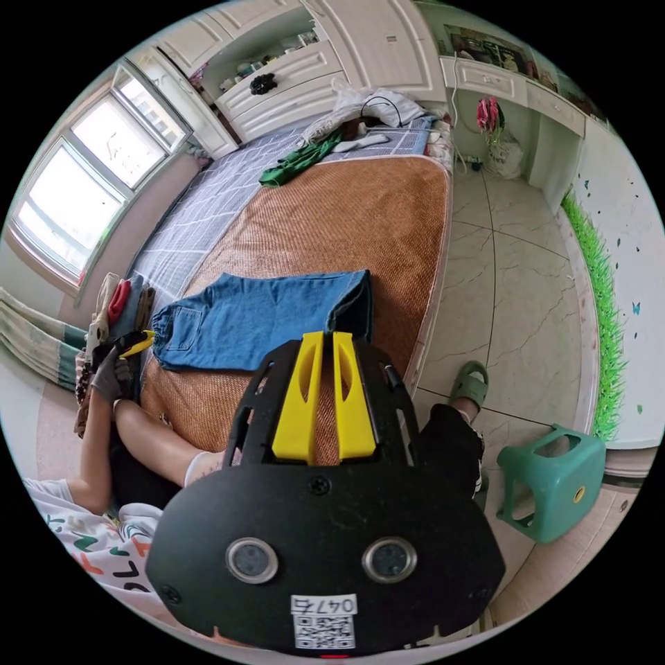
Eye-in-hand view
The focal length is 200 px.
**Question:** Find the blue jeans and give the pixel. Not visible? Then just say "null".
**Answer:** (257,318)

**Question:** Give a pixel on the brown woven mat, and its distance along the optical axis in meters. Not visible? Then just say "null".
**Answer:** (332,215), 0.49 m

